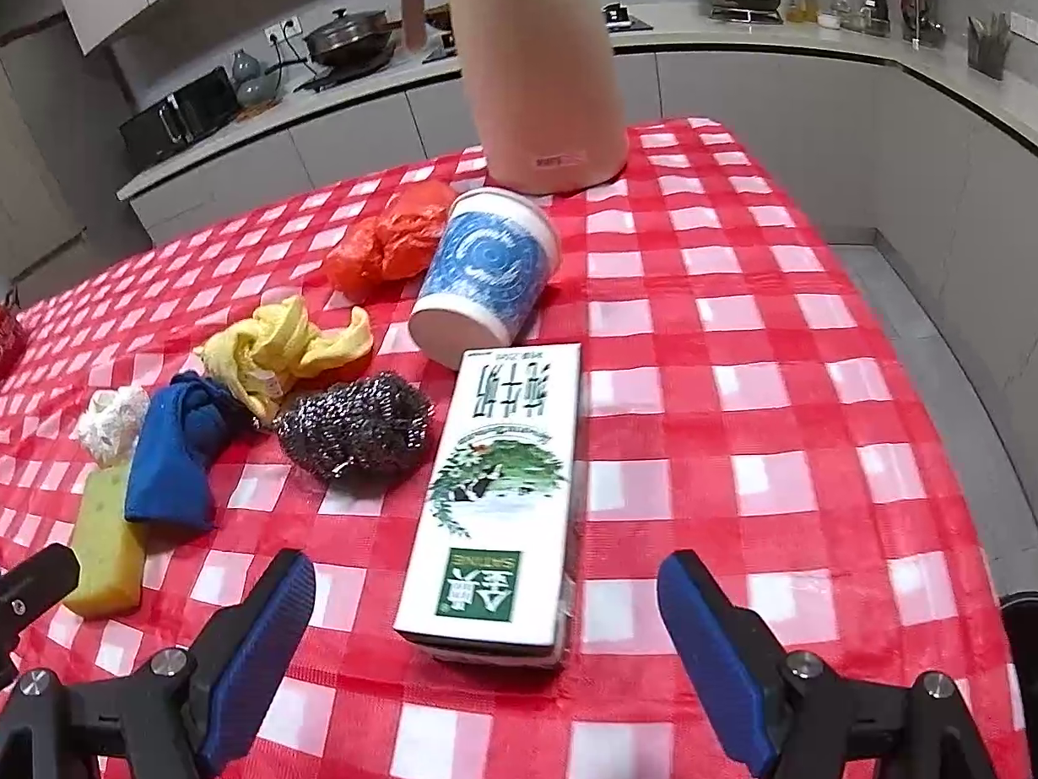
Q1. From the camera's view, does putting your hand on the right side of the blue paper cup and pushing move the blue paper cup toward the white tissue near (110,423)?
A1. Yes

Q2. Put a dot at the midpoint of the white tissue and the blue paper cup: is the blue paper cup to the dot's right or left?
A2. Right

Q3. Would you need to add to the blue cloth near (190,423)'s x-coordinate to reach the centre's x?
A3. Yes

